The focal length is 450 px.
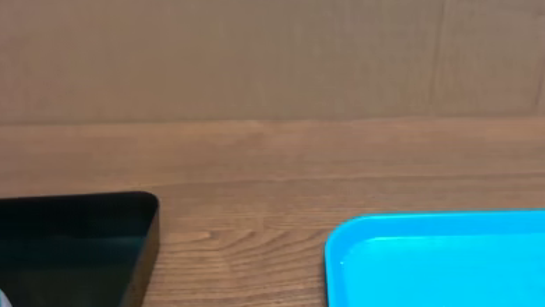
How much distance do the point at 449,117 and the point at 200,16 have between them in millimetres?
350

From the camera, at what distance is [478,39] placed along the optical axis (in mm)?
565

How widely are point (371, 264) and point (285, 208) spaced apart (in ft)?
0.36

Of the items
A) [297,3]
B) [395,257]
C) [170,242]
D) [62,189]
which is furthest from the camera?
[297,3]

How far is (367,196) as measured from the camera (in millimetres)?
441

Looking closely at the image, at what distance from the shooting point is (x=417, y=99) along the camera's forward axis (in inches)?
23.82

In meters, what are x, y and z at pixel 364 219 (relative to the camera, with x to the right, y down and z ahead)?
(0.078, 0.056, 0.374)

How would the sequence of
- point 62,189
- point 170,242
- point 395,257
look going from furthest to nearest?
point 62,189 → point 170,242 → point 395,257

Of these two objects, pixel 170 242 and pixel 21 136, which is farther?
pixel 21 136

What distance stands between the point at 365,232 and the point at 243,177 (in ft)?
0.54

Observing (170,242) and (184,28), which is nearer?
(170,242)

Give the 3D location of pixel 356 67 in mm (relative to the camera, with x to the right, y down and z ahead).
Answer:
(110, -112, 593)

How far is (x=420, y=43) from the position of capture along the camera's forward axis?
0.57m

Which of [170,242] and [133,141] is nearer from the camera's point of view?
[170,242]

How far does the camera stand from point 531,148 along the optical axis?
1.664ft

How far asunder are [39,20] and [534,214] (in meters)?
0.60

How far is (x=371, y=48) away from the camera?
581 millimetres

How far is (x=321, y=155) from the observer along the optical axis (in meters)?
0.52

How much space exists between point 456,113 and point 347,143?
0.587 feet

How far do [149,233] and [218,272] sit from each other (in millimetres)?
60

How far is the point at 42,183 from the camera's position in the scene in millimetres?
504

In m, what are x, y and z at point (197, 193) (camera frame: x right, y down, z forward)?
(-0.075, 0.041, 0.467)

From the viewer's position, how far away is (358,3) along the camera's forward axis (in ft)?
1.83
